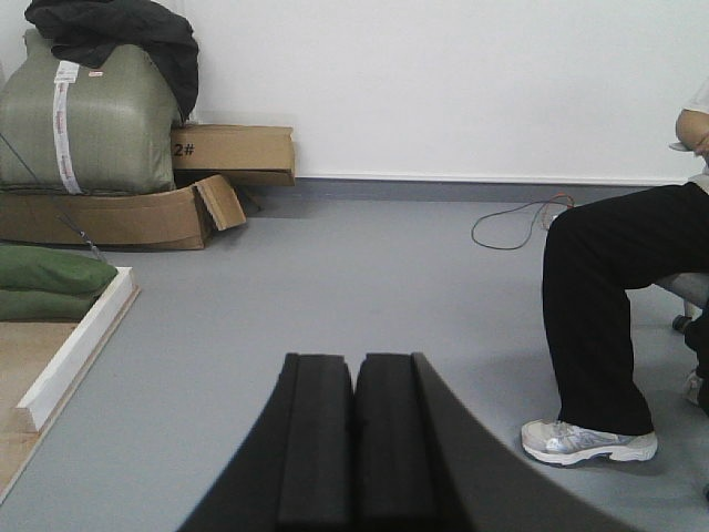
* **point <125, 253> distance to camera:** 209.1 centimetres
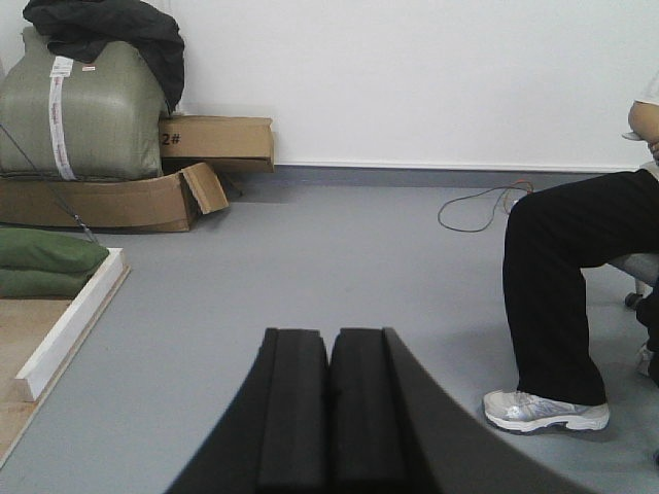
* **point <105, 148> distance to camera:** 191.3 centimetres
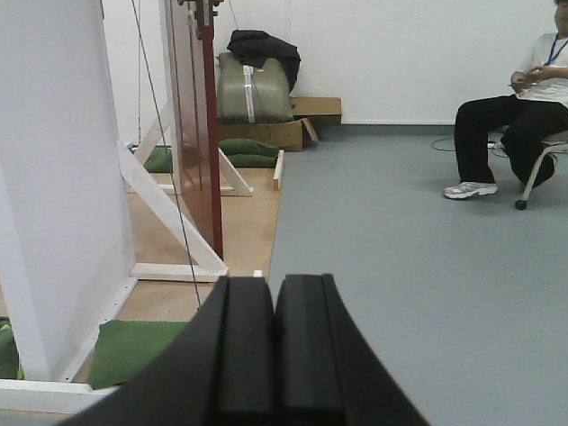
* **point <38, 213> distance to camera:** 113.2 centimetres
